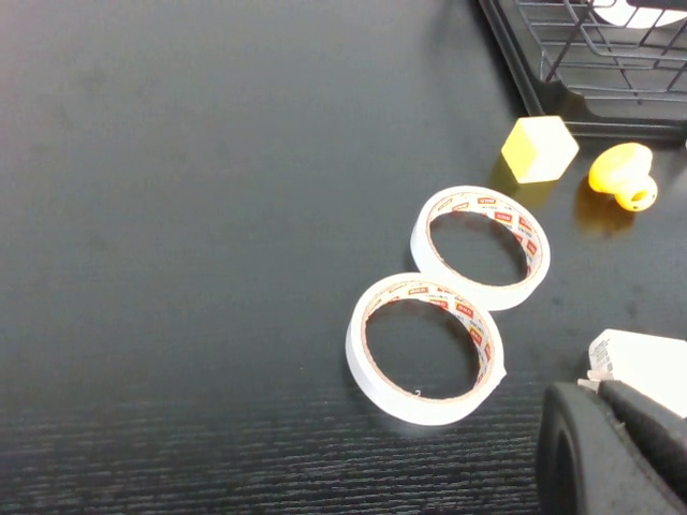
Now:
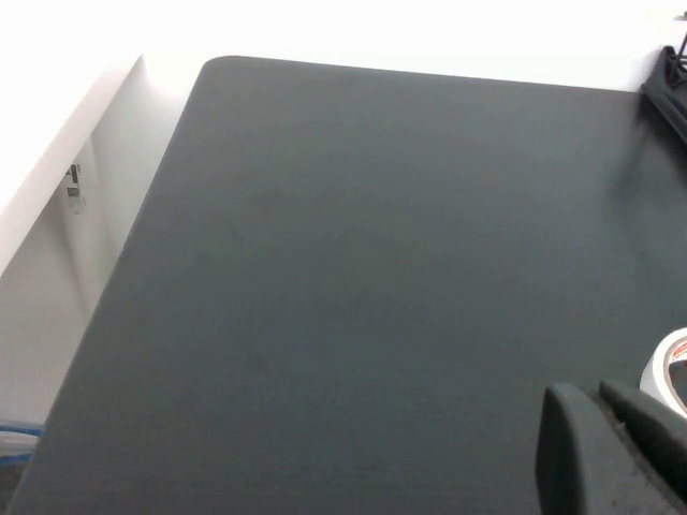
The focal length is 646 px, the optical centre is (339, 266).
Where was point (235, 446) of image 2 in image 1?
[83, 323]
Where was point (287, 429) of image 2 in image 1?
[126, 305]
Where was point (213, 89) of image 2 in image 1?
out of view
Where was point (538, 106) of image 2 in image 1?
out of view
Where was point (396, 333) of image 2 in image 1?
[216, 213]
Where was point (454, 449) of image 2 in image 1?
[262, 305]
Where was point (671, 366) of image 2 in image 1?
[433, 222]
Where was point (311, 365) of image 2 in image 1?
[143, 249]
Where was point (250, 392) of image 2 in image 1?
[91, 277]
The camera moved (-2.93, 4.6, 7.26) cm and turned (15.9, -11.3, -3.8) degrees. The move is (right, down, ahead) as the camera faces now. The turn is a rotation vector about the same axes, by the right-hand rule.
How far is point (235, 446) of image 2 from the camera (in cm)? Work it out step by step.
Same point in image 1: (83, 323)
Lens distortion: small
Corrected for the turn = (83, 323) rotated by (-15.9, 11.3, 3.8) degrees = (202, 491)
Disparity in y = 491 - 446 = 45 px
Pixels from centre = 491 - 266 = 225 px
Depth = (focal length * move down - pixels from centre * move ahead) / disparity = (646 * 4.6 - 225 * 7.26) / 45 = (2971.6 - 1633.5) / 45 = 1338.1 / 45 = 29.7 cm
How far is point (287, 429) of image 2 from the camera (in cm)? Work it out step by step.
Same point in image 1: (126, 305)
Lens distortion: small
Corrected for the turn = (126, 305) rotated by (-15.9, 11.3, 3.8) degrees = (245, 477)
Disparity in y = 477 - 429 = 48 px
Pixels from centre = 477 - 266 = 211 px
Depth = (focal length * move down - pixels from centre * move ahead) / disparity = (646 * 4.6 - 211 * 7.26) / 48 = (2971.6 - 1531.86) / 48 = 1439.74 / 48 = 30.0 cm
